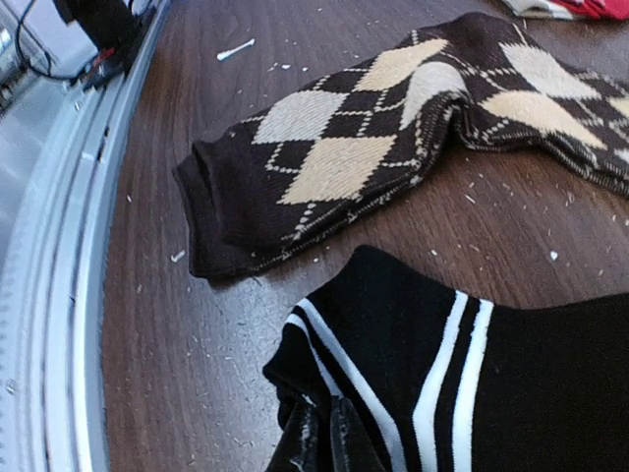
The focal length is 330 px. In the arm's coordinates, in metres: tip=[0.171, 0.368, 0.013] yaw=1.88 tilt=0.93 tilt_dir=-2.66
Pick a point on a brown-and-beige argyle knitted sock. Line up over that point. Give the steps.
Brown-and-beige argyle knitted sock: pixel (293, 172)
Where the gripper would land: (324, 412)
Offset right in the picture ≈ -0.011 m
Offset up in the picture ≈ 0.092 m
Picture right, in the arm's axes = (cos(yaw), sin(yaw)) = (cos(1.88), sin(1.88)) = (-0.304, 0.953)
Picture up, in the arm's axes = (-sin(yaw), cos(yaw)) = (-0.953, -0.304)
Move = offset right × picture right + offset up × picture up = -0.011 × (-0.304, 0.953) + 0.092 × (-0.953, -0.304) = (-0.084, -0.038) m
Goal = tip + move = (0.171, 0.368) + (-0.084, -0.038) = (0.087, 0.330) m
Length of the move = √((-0.084)² + (-0.038)²) = 0.092 m
Lined up already (within 0.02 m)? 0.092 ≥ 0.02, so no
